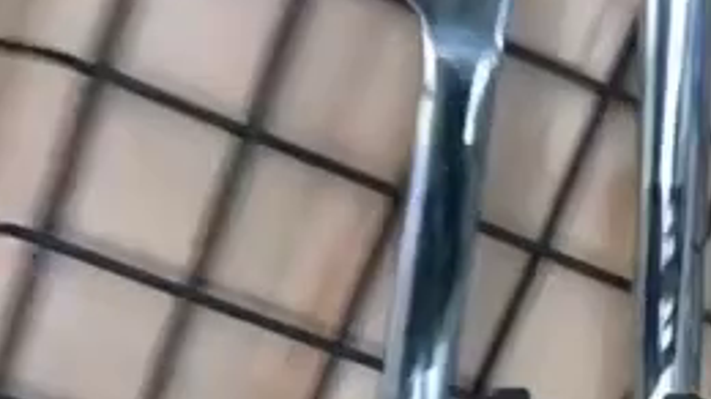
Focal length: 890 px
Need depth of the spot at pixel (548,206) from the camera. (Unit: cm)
14.5 cm.
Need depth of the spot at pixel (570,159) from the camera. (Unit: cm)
14.3 cm.
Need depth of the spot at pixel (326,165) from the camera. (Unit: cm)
14.7 cm.
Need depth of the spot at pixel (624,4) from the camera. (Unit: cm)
14.0 cm.
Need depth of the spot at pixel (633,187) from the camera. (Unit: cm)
14.3 cm.
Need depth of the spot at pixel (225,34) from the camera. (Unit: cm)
14.7 cm.
